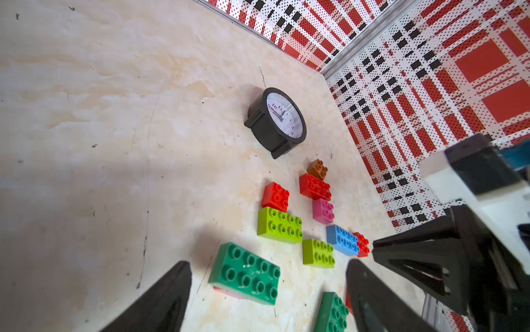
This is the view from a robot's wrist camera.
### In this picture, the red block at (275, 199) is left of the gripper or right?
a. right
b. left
a

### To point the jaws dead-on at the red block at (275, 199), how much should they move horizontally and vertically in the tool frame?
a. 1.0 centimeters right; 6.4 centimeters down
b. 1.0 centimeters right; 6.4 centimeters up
a

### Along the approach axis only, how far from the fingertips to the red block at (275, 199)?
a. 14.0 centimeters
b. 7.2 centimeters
a

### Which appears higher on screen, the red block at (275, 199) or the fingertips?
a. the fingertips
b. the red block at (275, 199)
b

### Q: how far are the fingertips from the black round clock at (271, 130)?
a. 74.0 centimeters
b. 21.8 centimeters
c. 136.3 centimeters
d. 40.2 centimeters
b

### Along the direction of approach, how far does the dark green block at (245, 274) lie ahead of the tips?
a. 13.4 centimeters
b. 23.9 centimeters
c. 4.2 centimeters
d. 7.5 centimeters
c

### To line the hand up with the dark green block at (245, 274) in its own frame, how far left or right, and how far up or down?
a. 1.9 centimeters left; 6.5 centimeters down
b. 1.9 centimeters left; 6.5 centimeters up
a

